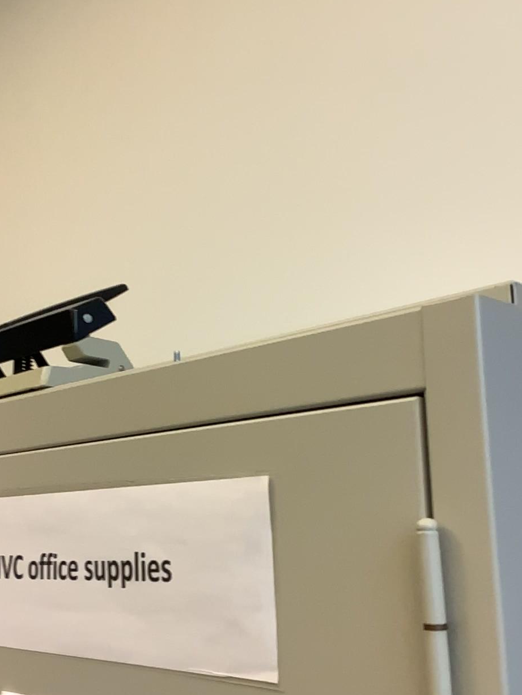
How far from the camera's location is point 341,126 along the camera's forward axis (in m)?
1.17

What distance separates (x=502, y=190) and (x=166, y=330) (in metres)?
0.56

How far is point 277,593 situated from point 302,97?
2.93 ft

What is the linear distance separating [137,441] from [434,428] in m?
0.21

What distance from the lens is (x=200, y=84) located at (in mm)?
1379

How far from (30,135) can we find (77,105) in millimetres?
150

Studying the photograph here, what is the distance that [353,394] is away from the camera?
44 centimetres

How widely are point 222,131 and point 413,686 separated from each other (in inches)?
41.4

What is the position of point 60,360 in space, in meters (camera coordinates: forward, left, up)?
(0.83, 0.18, -0.01)

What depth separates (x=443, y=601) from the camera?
0.39 metres

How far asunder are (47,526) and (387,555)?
0.28m

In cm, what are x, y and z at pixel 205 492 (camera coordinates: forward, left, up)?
(50, 3, -8)

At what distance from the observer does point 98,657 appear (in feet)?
1.80

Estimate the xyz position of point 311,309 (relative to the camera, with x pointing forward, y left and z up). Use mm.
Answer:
(1158, -64, 48)

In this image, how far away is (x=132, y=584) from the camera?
0.54 m

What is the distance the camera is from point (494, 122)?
40.0 inches

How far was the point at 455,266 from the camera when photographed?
40.4 inches

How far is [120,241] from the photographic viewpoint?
4.83ft
